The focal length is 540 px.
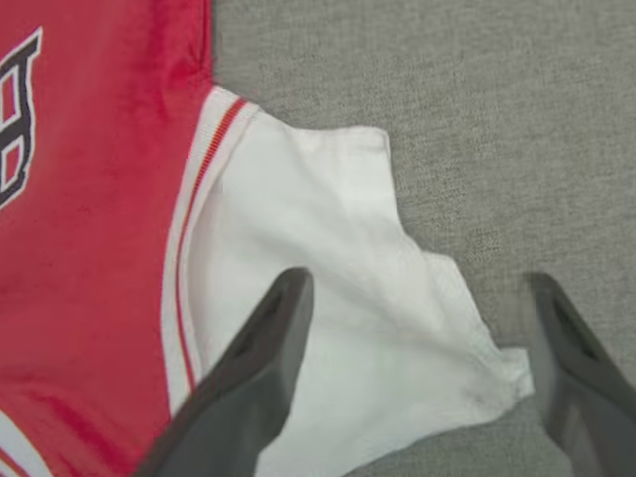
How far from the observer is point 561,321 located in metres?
0.086

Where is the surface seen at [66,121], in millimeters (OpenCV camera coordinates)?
(-93, -44, 213)

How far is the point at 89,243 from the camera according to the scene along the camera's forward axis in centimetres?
21.0

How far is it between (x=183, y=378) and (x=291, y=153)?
8.4 centimetres

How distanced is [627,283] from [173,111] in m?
0.164

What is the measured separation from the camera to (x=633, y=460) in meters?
0.062

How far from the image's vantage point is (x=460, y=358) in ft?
0.545

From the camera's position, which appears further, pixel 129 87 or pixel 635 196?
pixel 129 87

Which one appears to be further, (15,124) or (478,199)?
(15,124)

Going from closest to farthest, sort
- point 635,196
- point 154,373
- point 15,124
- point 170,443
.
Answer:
point 170,443 < point 635,196 < point 154,373 < point 15,124

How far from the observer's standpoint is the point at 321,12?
18.9 cm

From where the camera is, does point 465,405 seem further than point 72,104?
No

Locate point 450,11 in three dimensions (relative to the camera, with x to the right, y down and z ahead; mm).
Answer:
(45, -77, 175)

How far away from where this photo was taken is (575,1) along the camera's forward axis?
6.44 inches

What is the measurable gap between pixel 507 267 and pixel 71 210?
0.160 metres

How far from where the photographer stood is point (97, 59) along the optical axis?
208 mm

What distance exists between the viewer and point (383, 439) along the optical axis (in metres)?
0.176

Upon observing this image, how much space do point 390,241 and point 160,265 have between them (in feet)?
0.268

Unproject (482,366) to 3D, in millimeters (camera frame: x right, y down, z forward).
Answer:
(52, 41, 164)

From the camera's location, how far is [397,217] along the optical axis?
0.173 metres

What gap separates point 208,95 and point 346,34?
0.052 meters

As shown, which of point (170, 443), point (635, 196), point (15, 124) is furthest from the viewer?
point (15, 124)

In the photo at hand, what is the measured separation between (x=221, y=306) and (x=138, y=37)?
0.102 metres
